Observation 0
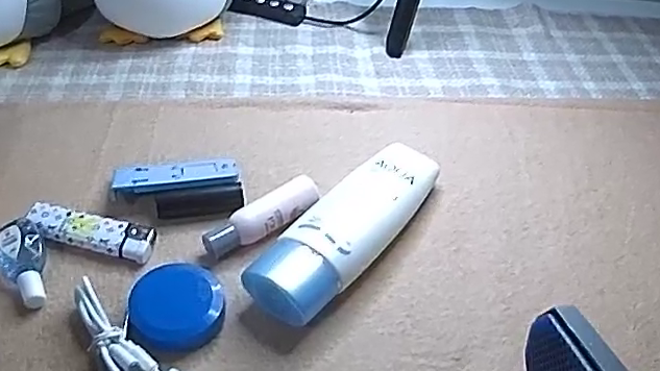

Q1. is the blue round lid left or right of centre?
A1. left

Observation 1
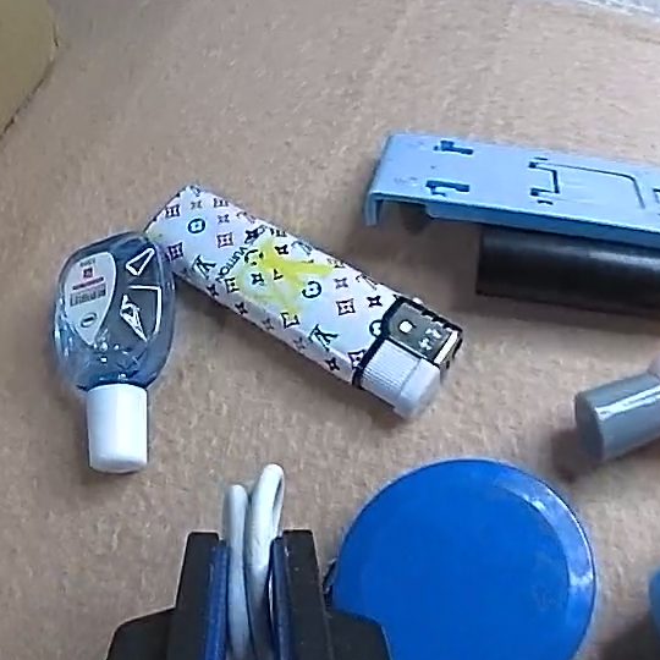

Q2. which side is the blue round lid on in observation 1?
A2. right

